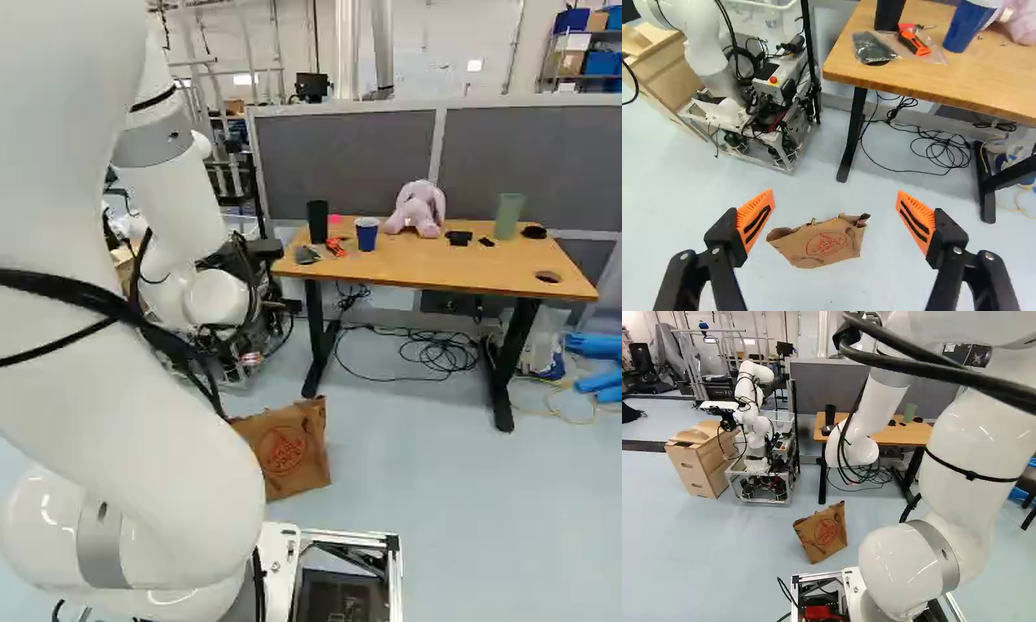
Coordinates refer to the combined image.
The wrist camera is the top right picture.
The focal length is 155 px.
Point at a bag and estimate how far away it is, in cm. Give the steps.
Location: (810, 250)
Endpoints: (778, 251), (864, 232)
Span in the image = sqrt((864 - 778)^2 + (251 - 232)^2) = 88 px
True span ≈ 32.6 cm
Distance from the camera = focal length * true span / span in the image = 155 * 32.6 / 88 = 57.4 cm
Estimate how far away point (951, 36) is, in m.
0.398
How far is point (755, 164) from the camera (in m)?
0.975
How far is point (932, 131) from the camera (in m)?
1.146
